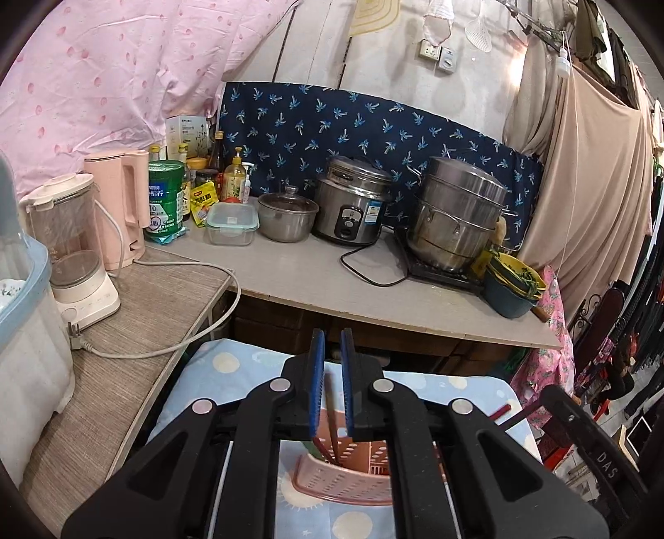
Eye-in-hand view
<question>Going by depth from the camera, is the spot at (235, 93) the nearer one relative to the spot at (535, 330)? Answer yes or no.</question>
<answer>No</answer>
<question>I need to know if the spot at (466, 82) is closer than 19 inches to the camera. Answer yes or no.</question>
<answer>No</answer>
<question>Give me the range from the camera to the spot at (392, 139).</question>
<answer>Approx. 34.4 inches</answer>
<question>Would you say the spot at (440, 139) sits under 20 inches away from the camera? Answer yes or no.</question>
<answer>No</answer>
<question>Compare the spot at (160, 315) with the spot at (392, 83): which one is closer to the camera?</question>
<answer>The spot at (160, 315)</answer>
